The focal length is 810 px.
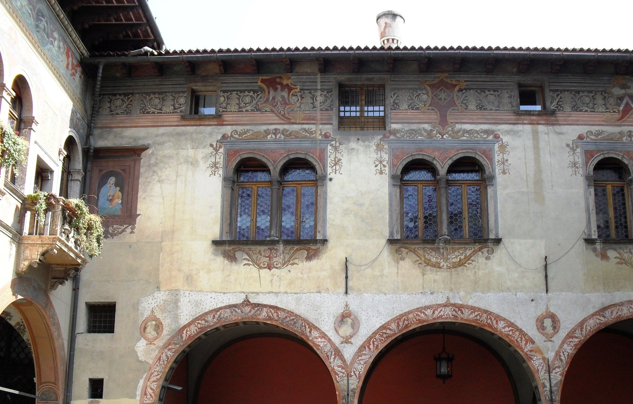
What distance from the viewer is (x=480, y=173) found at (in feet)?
49.9

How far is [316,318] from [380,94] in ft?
15.2

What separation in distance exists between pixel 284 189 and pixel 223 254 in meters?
1.75

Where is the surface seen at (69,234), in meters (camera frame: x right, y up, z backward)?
(-3.90, -0.51, -12.74)

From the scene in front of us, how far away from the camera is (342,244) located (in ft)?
47.7

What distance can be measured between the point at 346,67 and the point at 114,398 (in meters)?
7.41

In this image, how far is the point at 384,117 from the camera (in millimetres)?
15555

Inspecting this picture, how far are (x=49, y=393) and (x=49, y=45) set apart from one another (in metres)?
5.89

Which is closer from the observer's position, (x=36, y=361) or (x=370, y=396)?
(x=36, y=361)

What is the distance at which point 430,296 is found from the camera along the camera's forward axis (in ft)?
46.5

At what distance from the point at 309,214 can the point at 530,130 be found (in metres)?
4.45

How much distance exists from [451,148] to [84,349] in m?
7.58

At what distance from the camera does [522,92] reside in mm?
15758

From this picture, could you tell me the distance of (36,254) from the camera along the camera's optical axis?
12125mm

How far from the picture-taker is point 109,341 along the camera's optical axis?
561 inches

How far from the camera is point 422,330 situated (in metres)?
16.2

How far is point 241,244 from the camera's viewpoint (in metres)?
14.6

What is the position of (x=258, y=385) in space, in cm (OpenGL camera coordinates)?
(-120, -379, -1670)

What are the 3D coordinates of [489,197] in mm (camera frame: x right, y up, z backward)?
(3168, 75, -14812)
